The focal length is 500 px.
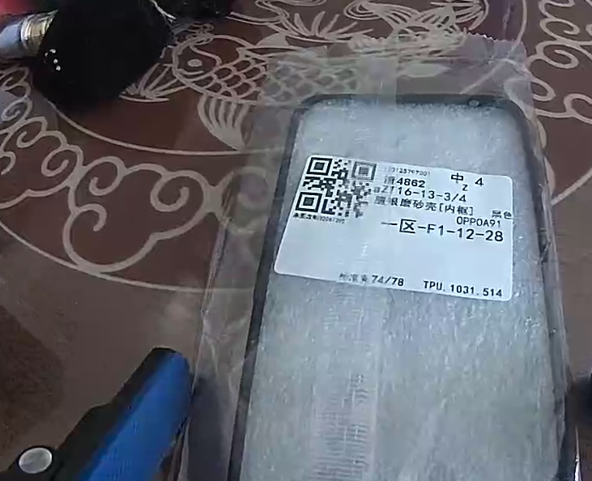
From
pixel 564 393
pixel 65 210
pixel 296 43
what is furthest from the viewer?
pixel 296 43

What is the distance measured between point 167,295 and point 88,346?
0.03m

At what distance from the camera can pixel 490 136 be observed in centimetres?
14.2

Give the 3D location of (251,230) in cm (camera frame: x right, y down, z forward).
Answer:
(-1.3, -0.3, 14.2)

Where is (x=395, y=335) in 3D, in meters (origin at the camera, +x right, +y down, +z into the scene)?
(0.022, 0.022, 0.111)

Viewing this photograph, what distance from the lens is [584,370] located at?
108 millimetres

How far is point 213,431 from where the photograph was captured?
0.11m

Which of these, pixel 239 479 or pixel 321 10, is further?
pixel 321 10

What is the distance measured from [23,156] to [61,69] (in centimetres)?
4.1

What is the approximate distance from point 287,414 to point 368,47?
14.6cm

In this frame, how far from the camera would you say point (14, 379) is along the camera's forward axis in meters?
0.13

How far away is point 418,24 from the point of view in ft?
0.64

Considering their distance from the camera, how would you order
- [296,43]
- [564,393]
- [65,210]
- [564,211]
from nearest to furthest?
1. [564,393]
2. [564,211]
3. [65,210]
4. [296,43]

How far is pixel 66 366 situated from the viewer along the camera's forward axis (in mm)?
132

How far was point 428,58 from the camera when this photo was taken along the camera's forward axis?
0.568ft

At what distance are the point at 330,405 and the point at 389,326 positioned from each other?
0.076 ft

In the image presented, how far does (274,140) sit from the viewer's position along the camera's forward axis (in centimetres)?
15.9

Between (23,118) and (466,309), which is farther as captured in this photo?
(23,118)

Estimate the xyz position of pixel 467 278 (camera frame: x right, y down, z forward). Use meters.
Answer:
(0.042, 0.010, 0.117)

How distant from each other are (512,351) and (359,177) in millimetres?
64

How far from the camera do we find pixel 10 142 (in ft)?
0.64

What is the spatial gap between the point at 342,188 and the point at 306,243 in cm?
2.0

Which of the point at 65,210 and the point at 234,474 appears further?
the point at 65,210
